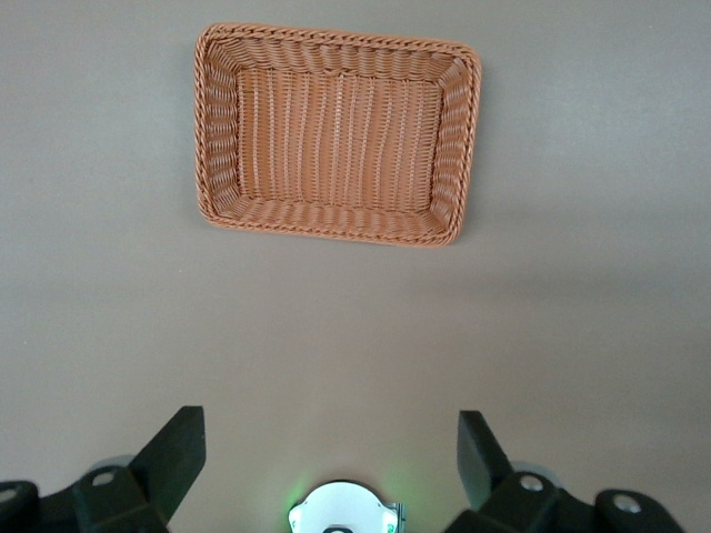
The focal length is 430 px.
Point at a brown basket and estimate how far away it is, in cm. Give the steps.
Pixel: (332, 139)
Opposite edges: (195, 123), (472, 147)
Apparent size = √((472 - 195)² + (147 - 123)²) = 278 px
Actual size ≈ 34.4 cm
Distance from the camera = focal length · actual size / apparent size = 430 · 34.4 / 278 = 53.2 cm
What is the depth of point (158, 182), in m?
0.613
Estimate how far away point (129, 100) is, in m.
0.586
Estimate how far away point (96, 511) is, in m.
0.091
